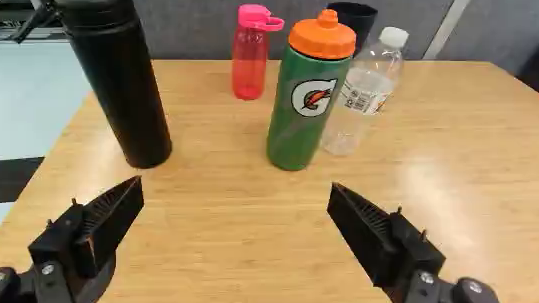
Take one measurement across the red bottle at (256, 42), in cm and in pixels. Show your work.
True size ≈ 17.0 cm
Opposite edges: (248, 100), (262, 6)
Apparent size = √((262 - 248)² + (100 - 6)²) = 95 px
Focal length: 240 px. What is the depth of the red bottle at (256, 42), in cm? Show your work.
Distance from the camera = focal length · true size / apparent size = 240 · 17.0 / 95 = 42.9 cm
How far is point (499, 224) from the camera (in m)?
0.303
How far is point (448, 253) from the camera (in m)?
0.276
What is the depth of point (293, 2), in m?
0.566
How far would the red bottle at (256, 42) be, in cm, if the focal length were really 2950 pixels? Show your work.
Distance from the camera = focal length · true size / apparent size = 2950 · 17.0 / 95 = 527.9 cm
